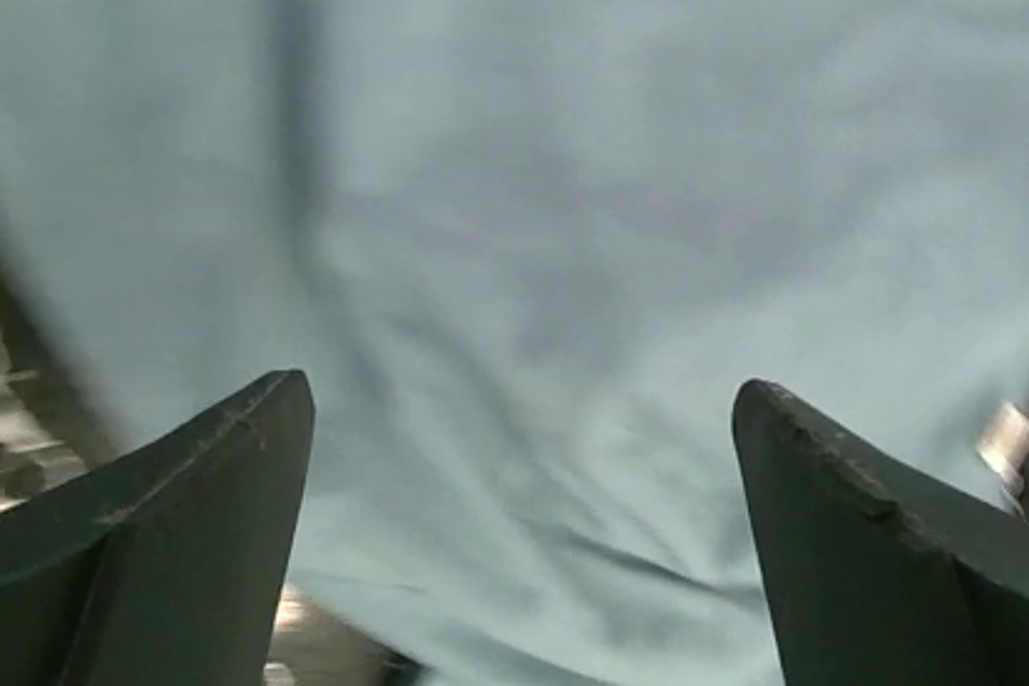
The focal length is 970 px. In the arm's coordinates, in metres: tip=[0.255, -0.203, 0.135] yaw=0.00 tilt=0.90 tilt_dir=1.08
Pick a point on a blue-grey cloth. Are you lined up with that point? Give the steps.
Blue-grey cloth: pixel (533, 53)
Spot straight below the gripper: (286, 309)
Error right in the image ~ 0.074 m
Error up in the image ~ 0.072 m
Image right, in the arm's axes = (cos(yaw), sin(yaw)) = (cos(0.00), sin(0.00)) = (1.000, 0.000)
Image up, in the arm's axes = (-sin(yaw), cos(yaw)) = (0.000, 1.000)
Move = error right * image right + error up * image up = 0.074 * (1.000, 0.000) + 0.072 * (0.000, 1.000) = (0.074, 0.072) m
Target = tip + move = (0.255, -0.203) + (0.074, 0.072) = (0.329, -0.131) m
Distance to move = sqrt(0.074**2 + 0.072**2) = 0.103 m
Lined up (within 0.02 m)? 0.103 >= 0.02, so no
